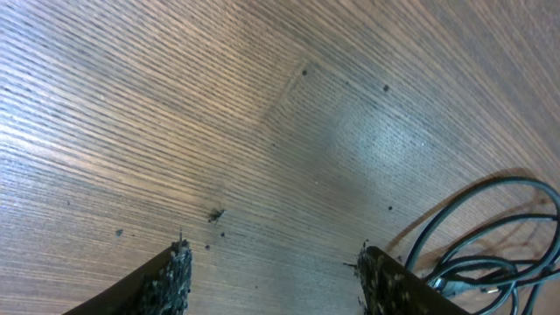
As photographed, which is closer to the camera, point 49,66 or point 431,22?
point 49,66

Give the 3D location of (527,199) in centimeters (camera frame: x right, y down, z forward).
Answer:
(21.1, 3.6, 24.0)

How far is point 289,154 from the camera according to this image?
0.15 meters

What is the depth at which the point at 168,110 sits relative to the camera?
4.94 inches

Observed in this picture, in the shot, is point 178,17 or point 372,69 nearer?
point 178,17

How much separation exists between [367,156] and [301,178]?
0.137 feet

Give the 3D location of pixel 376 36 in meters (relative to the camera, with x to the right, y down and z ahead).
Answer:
(0.045, -0.058, 0.133)

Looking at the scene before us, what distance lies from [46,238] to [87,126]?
0.07 metres

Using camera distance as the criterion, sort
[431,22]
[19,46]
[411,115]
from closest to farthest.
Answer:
[19,46] → [431,22] → [411,115]

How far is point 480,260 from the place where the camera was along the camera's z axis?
260mm

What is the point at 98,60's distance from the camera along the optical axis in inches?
4.29

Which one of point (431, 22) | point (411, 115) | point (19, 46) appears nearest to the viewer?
point (19, 46)

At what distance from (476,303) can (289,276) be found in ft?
0.85

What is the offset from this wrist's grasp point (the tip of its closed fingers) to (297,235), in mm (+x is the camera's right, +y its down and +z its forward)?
(12, 17, 91)

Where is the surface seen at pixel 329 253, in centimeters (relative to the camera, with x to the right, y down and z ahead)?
(3.5, 6.9, 20.5)

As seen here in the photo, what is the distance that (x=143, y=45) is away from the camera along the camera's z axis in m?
0.11

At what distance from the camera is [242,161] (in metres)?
0.15

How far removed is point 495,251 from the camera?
0.890 feet

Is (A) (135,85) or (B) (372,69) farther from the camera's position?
(B) (372,69)

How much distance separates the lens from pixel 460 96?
0.541 feet

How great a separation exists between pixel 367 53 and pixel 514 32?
0.09m

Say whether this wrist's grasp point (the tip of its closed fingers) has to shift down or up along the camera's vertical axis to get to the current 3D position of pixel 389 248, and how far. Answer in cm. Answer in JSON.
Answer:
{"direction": "down", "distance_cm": 3.7}

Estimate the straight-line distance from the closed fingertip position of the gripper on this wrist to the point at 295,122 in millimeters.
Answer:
73

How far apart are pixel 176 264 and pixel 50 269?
11.8 centimetres

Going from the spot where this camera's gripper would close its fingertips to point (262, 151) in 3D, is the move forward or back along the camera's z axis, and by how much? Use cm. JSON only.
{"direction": "forward", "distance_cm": 5.3}

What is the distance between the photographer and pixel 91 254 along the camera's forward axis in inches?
5.99

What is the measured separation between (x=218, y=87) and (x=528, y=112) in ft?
0.66
